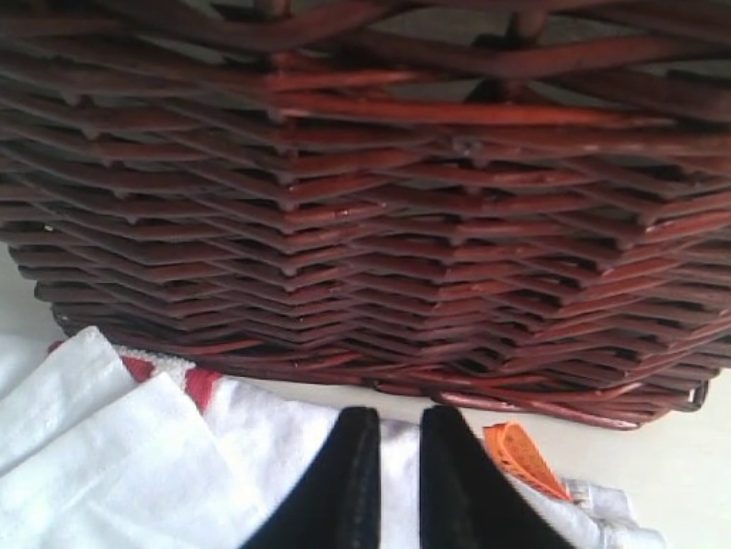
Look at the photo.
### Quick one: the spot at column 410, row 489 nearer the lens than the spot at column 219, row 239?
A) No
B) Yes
A

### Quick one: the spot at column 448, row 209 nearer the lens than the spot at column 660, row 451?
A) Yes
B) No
A

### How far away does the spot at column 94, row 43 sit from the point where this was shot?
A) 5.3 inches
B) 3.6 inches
A

